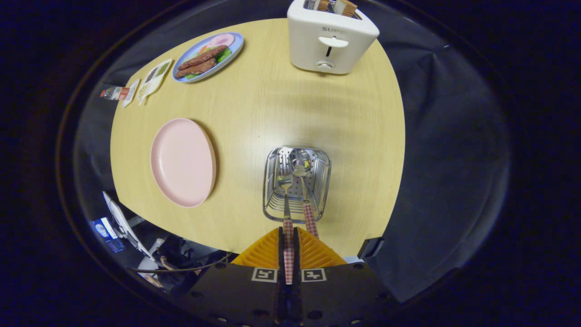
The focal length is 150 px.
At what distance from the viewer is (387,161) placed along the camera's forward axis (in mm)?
271

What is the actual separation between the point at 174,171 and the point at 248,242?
0.270 meters

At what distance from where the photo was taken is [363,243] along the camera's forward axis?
0.301m

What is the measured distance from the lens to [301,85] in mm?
246

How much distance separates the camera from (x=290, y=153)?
0.785 feet

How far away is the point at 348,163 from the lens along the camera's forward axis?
27.2 cm

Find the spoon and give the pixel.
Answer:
[301, 164]

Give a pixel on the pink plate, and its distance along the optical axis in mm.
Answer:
[182, 161], 263 mm

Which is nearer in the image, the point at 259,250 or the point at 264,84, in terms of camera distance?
the point at 259,250

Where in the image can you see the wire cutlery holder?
(270, 181)

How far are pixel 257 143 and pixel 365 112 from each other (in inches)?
8.99

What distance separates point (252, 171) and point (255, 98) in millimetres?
167

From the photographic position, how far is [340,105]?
9.98 inches

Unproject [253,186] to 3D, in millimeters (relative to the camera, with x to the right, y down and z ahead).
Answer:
(-82, 44, 279)

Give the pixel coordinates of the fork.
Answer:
(286,200)

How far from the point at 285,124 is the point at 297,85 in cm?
9.9

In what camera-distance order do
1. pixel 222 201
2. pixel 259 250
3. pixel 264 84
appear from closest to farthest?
pixel 259 250 < pixel 264 84 < pixel 222 201

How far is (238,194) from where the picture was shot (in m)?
0.282

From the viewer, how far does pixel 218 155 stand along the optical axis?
268mm

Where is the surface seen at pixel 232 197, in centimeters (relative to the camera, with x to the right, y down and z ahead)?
(-13.1, 7.4, 28.2)

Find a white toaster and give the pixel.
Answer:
[327,40]
